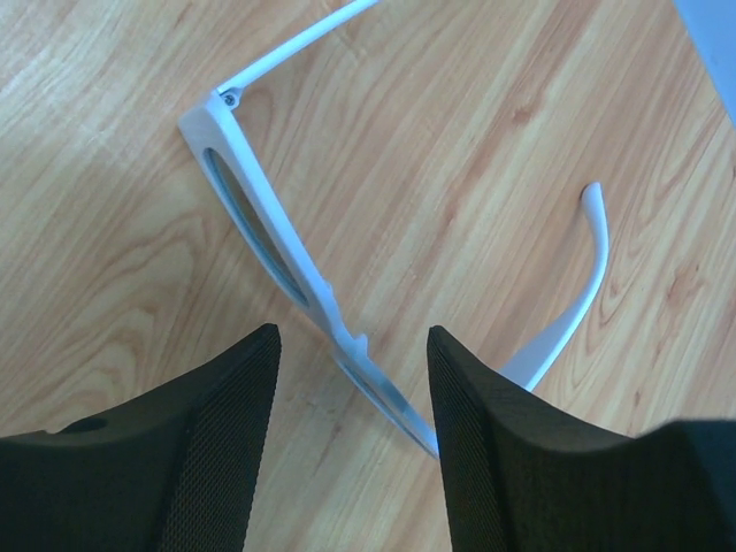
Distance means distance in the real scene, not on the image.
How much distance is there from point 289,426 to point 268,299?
4.7 cm

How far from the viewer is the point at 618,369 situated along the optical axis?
0.278m

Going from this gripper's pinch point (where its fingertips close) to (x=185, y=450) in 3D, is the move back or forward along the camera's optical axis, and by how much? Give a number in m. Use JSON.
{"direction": "back", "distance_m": 0.071}

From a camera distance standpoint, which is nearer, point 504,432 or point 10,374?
point 504,432

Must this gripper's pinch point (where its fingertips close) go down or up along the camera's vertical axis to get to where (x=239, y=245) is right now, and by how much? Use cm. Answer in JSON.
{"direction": "up", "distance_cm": 2.8}

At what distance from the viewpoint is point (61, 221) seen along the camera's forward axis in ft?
0.425

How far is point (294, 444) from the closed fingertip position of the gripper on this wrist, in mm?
54

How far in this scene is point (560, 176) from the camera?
0.227 meters

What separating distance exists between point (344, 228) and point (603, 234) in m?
0.142

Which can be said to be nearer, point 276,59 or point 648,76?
point 276,59

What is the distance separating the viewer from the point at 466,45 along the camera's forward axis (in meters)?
0.188

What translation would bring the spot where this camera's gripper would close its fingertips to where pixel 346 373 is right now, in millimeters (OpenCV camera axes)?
(-3, 17, 32)

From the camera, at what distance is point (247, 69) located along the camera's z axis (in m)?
0.142

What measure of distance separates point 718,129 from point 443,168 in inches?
8.44

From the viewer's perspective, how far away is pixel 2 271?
0.125 metres

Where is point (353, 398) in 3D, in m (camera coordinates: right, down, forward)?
(-0.005, 0.046, 0.187)

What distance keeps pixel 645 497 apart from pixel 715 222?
341 mm

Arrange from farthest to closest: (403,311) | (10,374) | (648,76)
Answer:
(648,76) > (403,311) > (10,374)

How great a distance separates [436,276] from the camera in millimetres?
199

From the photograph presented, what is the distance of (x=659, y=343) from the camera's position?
11.70 inches

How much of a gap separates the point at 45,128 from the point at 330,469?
144 mm

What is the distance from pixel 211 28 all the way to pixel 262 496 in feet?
0.498

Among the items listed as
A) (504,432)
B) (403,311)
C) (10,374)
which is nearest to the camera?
(504,432)

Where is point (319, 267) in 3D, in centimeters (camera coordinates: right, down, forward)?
(-1.7, -0.3, 17.1)

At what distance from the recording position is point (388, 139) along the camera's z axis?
0.177m

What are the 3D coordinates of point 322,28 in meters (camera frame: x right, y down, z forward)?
(-0.014, -0.079, 0.156)

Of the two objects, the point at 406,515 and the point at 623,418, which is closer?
the point at 406,515
